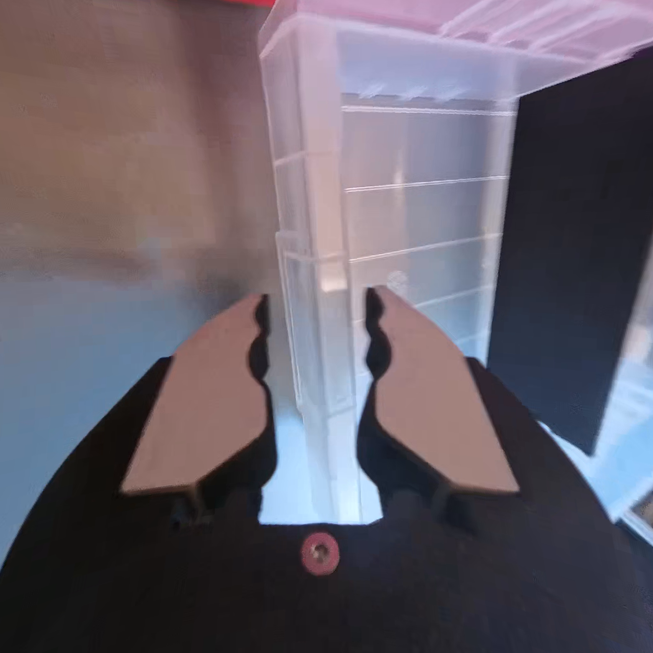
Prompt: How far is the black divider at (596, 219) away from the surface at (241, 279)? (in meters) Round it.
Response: It comes to 0.18 m.

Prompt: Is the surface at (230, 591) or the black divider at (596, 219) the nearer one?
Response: Closer: the surface at (230, 591)

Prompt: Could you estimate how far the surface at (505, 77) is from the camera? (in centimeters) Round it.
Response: Maybe 15 cm.

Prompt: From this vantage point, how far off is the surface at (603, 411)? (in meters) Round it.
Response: Somewhere near 0.18 m.

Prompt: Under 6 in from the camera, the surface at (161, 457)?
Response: yep

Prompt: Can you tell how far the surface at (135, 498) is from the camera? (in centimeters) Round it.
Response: I'd estimate 6 cm.

